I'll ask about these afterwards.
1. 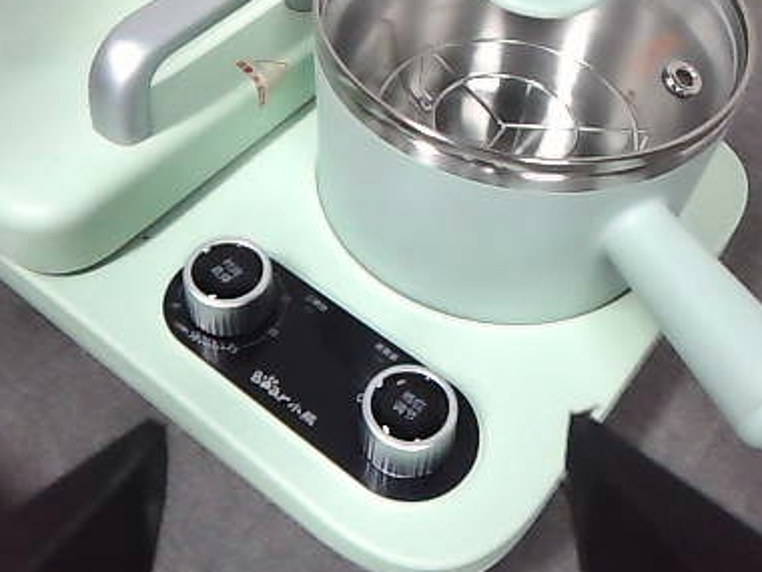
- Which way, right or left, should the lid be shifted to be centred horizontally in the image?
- Left
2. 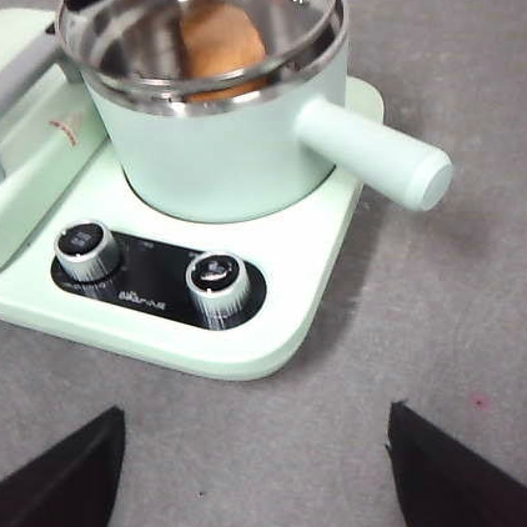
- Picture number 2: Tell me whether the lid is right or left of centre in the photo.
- Left
